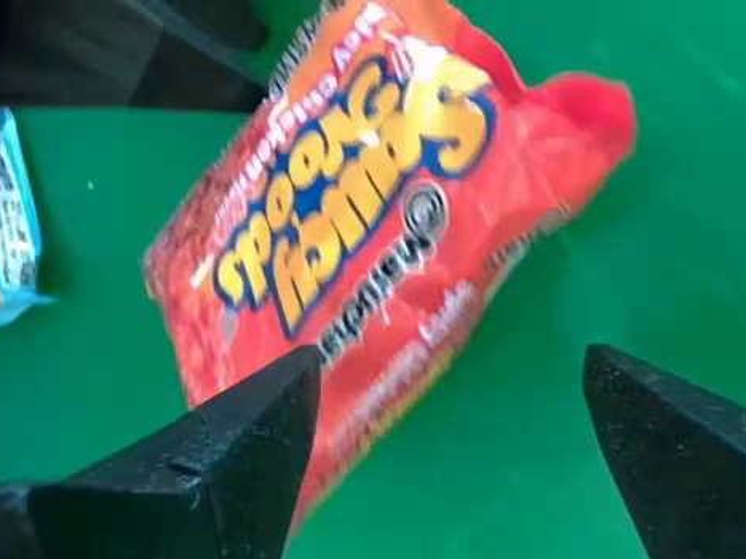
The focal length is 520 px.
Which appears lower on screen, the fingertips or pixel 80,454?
pixel 80,454
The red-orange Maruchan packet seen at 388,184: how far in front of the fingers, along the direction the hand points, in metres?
0.027 metres
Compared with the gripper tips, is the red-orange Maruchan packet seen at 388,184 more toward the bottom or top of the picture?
top
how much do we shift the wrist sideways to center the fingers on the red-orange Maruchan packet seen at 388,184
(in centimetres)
left: 1.7 centimetres
